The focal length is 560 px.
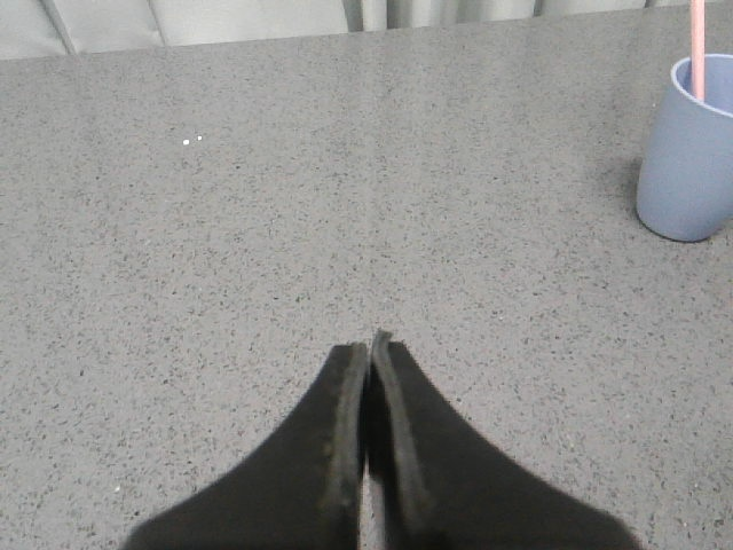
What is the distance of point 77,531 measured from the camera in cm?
25.8

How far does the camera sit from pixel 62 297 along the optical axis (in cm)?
35.6

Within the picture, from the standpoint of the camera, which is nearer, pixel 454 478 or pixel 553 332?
pixel 454 478

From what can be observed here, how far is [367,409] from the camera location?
109mm

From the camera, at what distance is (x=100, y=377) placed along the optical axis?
12.41 inches

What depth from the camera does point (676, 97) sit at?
1.095 feet

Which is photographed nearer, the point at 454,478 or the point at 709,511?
the point at 454,478

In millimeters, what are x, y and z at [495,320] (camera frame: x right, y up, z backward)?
(78, -43, -342)

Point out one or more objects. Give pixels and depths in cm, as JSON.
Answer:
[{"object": "grey table", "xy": [288, 228], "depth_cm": 40.0}]

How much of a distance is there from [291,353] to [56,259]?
0.181 m

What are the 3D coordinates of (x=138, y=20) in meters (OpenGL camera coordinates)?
(-0.231, 0.230, -0.569)

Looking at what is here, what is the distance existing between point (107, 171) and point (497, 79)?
36.2cm

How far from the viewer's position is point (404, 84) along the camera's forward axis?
21.28 inches

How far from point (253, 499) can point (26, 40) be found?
2.100ft

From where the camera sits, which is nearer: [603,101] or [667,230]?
[667,230]

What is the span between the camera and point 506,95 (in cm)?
52.5

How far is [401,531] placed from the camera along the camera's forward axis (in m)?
0.071

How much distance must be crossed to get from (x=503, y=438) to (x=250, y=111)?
0.356m
